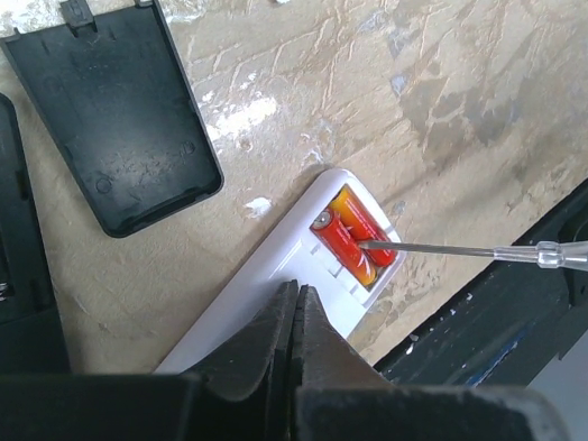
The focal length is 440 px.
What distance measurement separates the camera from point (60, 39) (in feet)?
0.368

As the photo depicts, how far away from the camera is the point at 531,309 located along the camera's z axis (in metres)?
0.274

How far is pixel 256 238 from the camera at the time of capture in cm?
16.1

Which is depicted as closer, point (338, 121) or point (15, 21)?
point (15, 21)

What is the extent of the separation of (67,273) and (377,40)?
0.437ft

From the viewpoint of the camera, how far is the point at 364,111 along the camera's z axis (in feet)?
0.561

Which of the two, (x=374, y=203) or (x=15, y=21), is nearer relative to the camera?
(x=15, y=21)

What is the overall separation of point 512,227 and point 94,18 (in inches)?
9.08

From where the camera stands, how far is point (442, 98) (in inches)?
7.52

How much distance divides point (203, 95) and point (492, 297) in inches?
7.95

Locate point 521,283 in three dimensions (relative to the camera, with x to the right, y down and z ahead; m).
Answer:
(0.141, 0.039, 0.262)

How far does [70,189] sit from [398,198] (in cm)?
12.9

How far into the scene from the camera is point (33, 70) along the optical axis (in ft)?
0.361

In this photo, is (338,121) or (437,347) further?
(437,347)

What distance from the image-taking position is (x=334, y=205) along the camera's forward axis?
16.0 centimetres

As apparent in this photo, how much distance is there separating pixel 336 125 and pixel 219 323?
0.275 feet

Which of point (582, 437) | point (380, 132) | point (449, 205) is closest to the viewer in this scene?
point (380, 132)

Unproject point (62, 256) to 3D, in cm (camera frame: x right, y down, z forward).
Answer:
(-6.6, 1.0, 12.9)

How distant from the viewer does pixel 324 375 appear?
0.077m

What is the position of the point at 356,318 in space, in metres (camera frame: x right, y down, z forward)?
(0.025, 0.039, 0.175)

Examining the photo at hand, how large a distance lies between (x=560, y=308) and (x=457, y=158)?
0.167 m

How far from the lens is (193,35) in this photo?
0.131 meters

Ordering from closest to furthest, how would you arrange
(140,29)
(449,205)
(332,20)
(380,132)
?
(140,29)
(332,20)
(380,132)
(449,205)
